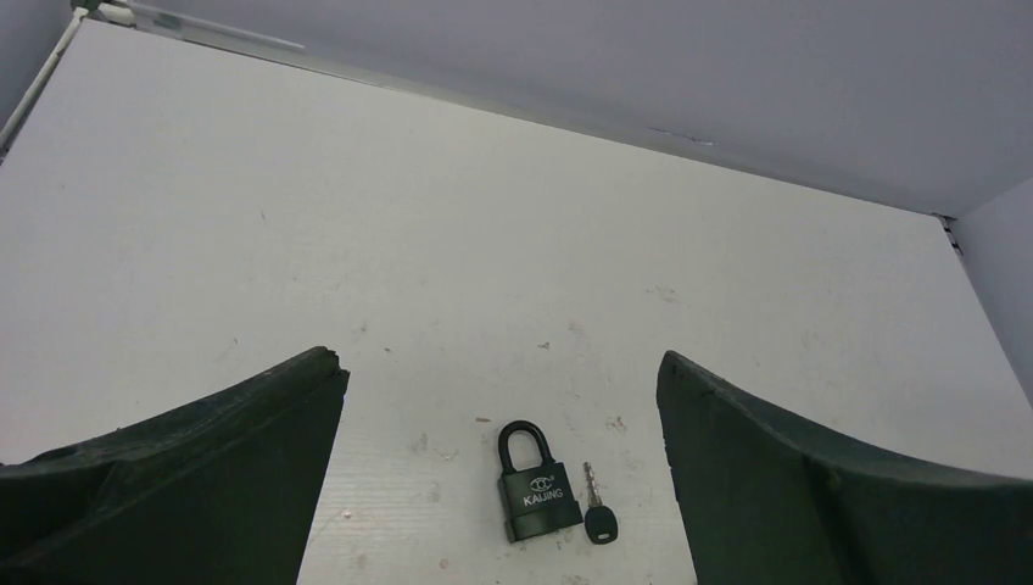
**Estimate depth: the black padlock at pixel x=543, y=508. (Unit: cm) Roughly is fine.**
39cm.

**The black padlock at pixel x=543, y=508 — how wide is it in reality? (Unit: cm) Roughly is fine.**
5cm.

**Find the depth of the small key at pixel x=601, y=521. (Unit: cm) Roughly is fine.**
42cm.

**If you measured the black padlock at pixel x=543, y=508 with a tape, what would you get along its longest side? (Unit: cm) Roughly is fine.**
9cm.

